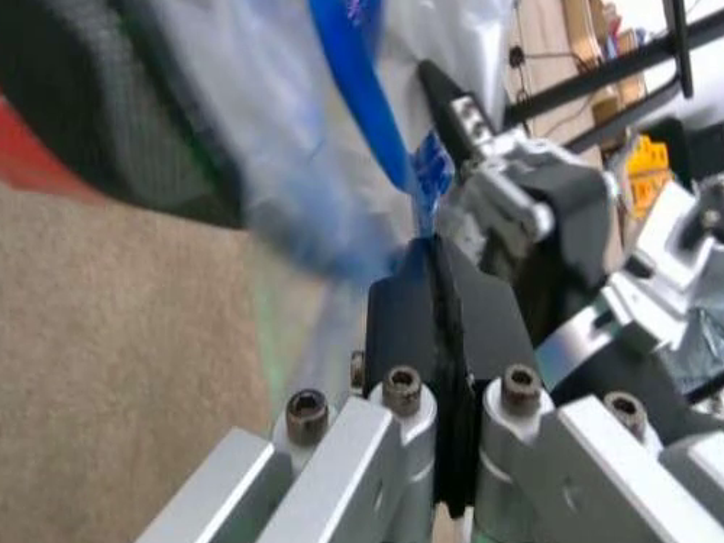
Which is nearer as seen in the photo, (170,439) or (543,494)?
(543,494)

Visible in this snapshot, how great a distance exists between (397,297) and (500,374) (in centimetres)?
3.2

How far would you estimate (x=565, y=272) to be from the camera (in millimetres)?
174

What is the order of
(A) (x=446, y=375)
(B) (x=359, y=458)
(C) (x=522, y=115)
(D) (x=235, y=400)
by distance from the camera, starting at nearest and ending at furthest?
(B) (x=359, y=458), (A) (x=446, y=375), (D) (x=235, y=400), (C) (x=522, y=115)

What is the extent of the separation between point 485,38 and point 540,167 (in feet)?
0.245

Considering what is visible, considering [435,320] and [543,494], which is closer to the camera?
[543,494]

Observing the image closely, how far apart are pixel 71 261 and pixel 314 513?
0.477 meters

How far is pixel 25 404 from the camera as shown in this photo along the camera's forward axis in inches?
15.94

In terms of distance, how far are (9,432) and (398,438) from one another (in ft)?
1.429

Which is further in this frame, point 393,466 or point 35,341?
point 35,341

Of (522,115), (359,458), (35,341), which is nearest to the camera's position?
(359,458)

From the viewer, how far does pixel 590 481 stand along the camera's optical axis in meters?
0.065

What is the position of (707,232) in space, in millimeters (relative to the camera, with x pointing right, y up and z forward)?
(145, 12, 185)

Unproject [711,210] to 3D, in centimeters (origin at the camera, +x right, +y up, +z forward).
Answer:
(14.6, 1.9, 18.5)

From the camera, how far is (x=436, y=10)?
236 mm

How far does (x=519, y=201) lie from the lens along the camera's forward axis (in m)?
0.174

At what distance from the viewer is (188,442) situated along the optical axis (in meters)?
0.517

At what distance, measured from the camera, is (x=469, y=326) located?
0.102 meters

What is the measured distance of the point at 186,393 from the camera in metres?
0.527

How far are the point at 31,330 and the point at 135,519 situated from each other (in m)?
0.161

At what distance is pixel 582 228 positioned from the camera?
0.172 metres

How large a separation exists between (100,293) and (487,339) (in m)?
0.468

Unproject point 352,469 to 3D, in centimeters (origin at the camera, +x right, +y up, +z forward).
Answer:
(-0.1, -2.1, 6.7)
